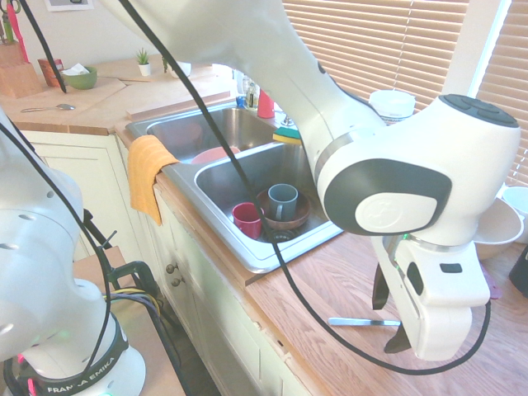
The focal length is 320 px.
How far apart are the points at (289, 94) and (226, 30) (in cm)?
14.1
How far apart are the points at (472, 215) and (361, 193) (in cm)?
12.0
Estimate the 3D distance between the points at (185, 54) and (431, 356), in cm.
37.1
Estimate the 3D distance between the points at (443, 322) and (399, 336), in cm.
10.4
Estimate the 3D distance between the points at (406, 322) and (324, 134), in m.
0.24
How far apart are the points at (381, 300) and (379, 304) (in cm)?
0.9
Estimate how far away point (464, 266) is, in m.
0.33
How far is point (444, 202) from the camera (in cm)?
28.2
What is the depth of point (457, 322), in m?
0.32
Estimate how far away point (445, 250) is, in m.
0.33
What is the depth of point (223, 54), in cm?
23.8
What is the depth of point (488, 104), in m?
0.29
